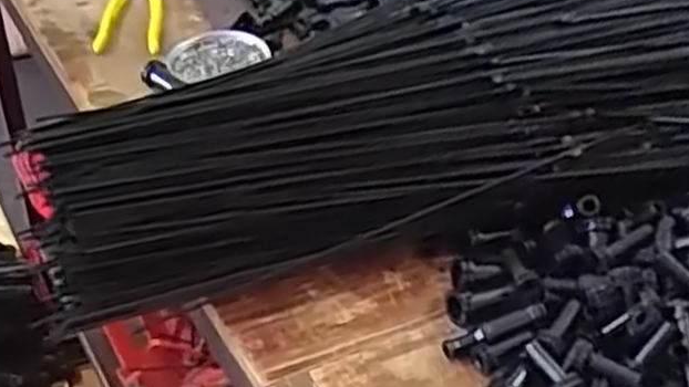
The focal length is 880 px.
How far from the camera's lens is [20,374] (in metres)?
1.339

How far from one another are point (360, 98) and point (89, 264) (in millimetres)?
212

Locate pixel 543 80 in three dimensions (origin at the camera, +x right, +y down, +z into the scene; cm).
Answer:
(13.3, -7.6, 62.4)

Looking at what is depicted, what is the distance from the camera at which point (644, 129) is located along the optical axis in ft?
2.013

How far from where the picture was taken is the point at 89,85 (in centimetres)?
78.3

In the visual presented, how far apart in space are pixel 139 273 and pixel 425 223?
191mm

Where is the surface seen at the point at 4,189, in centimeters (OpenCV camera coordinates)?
(-68.5, -0.9, 172.0)

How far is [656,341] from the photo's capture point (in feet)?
1.687

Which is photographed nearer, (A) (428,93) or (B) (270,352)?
(B) (270,352)

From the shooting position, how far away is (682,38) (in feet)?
2.133

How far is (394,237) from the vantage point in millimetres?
598

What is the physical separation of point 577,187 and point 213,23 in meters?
0.399

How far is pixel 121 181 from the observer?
1.812 feet

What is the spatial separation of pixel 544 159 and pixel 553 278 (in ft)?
0.268

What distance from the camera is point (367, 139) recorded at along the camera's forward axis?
596 millimetres

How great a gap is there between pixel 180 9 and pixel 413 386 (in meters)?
0.492

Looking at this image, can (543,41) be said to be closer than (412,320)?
No

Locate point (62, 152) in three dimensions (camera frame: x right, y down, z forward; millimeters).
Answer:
(-182, -27, 554)

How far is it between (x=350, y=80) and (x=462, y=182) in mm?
103

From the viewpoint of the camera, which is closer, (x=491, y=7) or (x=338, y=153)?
(x=338, y=153)

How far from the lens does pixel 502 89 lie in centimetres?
61.7
